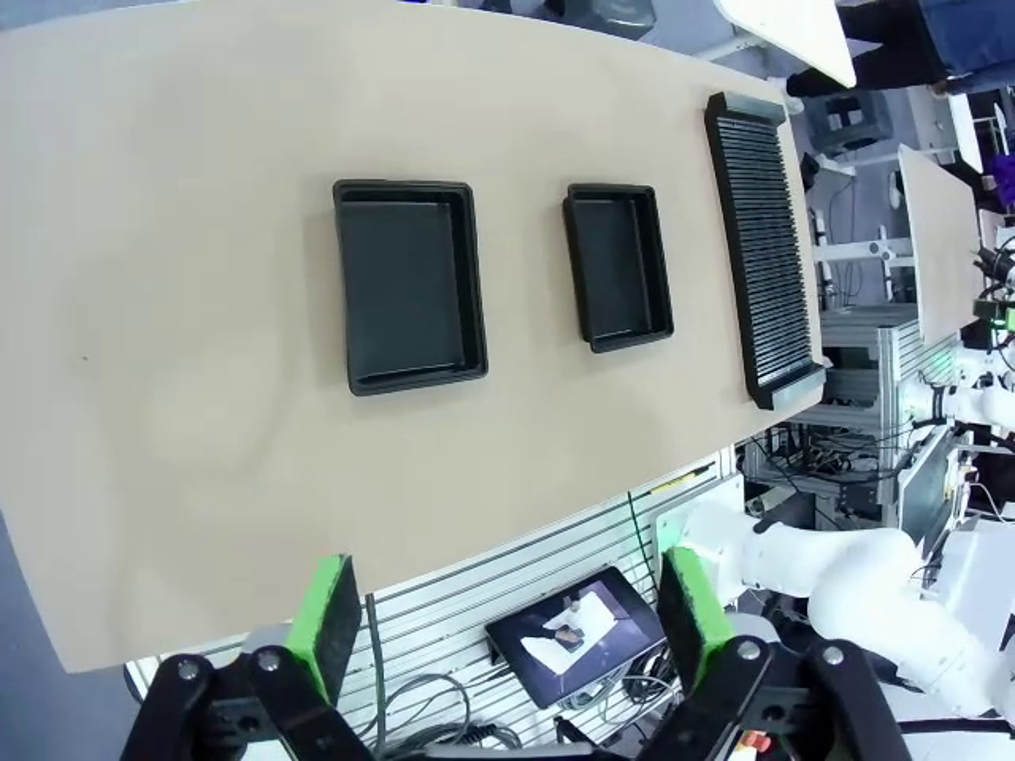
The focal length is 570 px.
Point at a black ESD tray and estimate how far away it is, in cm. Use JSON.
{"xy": [406, 233], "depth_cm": 52.8}
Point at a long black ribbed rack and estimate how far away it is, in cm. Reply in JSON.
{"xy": [741, 126], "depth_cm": 76.4}
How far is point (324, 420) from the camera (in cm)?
49.8
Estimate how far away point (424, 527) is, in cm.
55.6
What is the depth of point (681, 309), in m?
0.734
